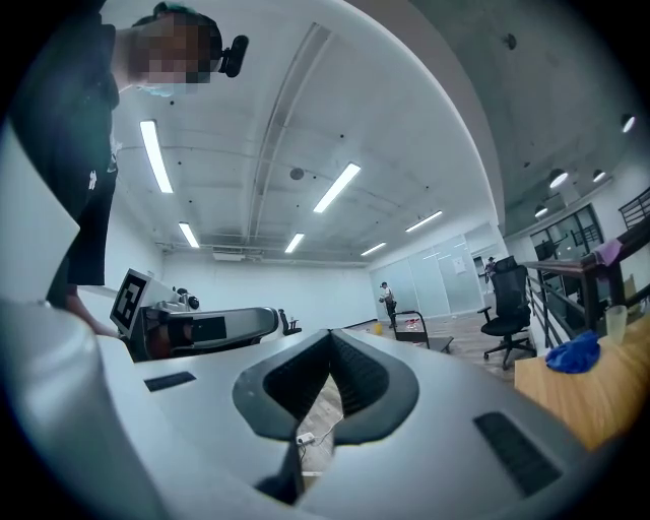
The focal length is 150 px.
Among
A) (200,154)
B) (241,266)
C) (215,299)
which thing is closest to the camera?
(200,154)

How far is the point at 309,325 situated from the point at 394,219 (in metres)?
4.862

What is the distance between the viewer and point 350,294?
605.9 centimetres

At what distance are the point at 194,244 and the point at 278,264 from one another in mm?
2744

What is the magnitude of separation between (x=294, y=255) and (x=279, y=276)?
0.898 meters

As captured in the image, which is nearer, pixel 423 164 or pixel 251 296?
pixel 423 164

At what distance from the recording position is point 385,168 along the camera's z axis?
9.739ft

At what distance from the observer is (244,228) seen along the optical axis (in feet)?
12.707

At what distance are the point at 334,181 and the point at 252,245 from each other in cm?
360.3

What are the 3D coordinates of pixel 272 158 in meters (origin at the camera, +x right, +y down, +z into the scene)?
(-0.931, -1.555, 2.193)

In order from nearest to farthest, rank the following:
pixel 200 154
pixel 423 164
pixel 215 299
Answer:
pixel 200 154
pixel 423 164
pixel 215 299

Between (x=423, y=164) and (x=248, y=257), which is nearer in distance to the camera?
(x=423, y=164)

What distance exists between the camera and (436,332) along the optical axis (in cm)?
282.4

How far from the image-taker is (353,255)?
647.2 centimetres

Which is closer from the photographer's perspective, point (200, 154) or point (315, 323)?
point (200, 154)

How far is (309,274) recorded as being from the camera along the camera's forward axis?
563.4cm

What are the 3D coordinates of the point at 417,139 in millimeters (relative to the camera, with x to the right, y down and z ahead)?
(1666, -2161, 2264)

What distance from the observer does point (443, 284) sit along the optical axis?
164.69 inches

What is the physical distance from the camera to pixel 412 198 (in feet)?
13.629

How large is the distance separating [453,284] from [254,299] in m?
6.234

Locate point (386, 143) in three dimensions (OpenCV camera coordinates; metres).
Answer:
(1.046, -2.034, 2.381)

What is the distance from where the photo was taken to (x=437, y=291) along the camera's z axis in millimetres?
4327

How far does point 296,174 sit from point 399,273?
17.012 ft
